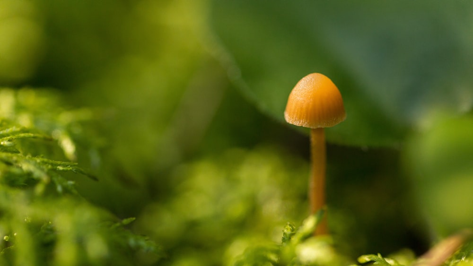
Give the true size of the mushroom stem near x=318, y=175 along its longest axis. (in cm)
1.7 centimeters
How far from the camera would you say the mushroom stem near x=318, y=175 is?
A: 10.1 centimeters
B: 6.8 centimeters
A: 10.1 centimeters
